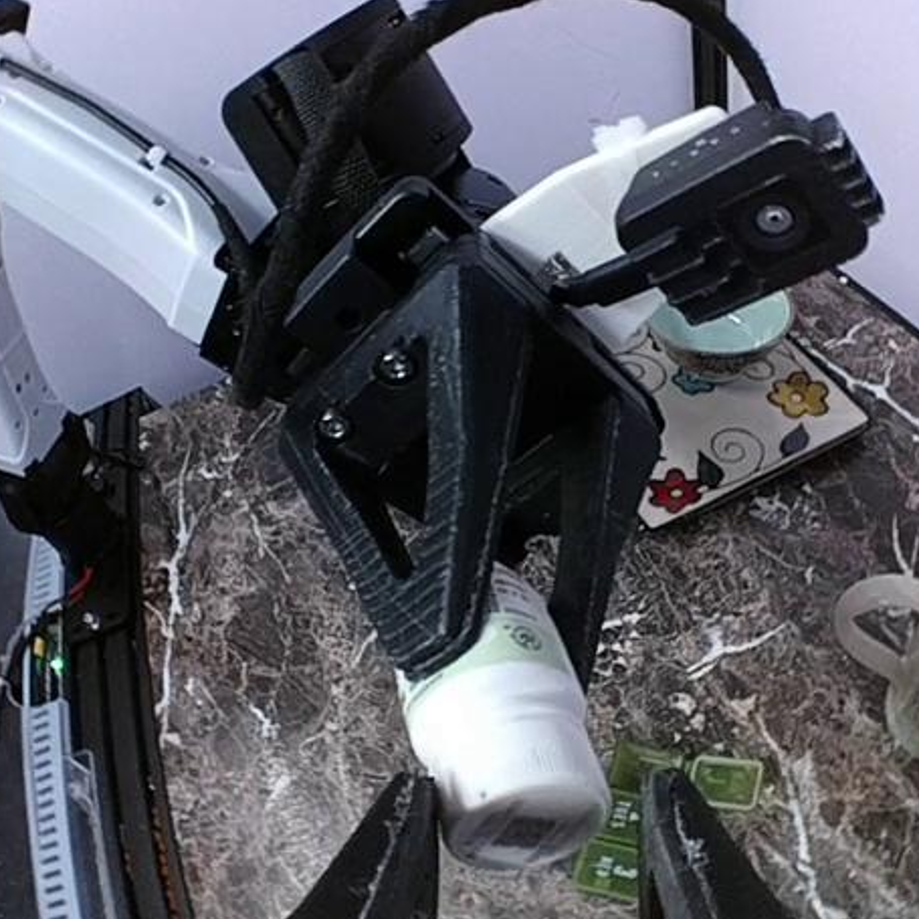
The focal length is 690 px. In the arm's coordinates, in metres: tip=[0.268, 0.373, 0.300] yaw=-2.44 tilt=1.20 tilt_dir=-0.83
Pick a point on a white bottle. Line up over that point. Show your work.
White bottle: pixel (495, 722)
Going straight down, the gripper lands at: (539, 801)
Gap right in the image ≈ -0.006 m
Gap up in the image ≈ 0.010 m
Image right, in the arm's axes = (cos(yaw), sin(yaw)) = (cos(-2.44), sin(-2.44)) = (-0.764, -0.645)
Image up, in the arm's axes = (-sin(yaw), cos(yaw)) = (0.645, -0.764)
Move = gap right · image right + gap up · image up = -0.006 · (-0.764, -0.645) + 0.010 · (0.645, -0.764) = (0.011, -0.004) m
Goal = tip + move = (0.268, 0.373) + (0.011, -0.004) = (0.279, 0.369) m
Length of the move = √(0.011² + (-0.004)²) = 0.012 m
Lined up before moving (within 0.02 m)? 0.012 < 0.02, so yes
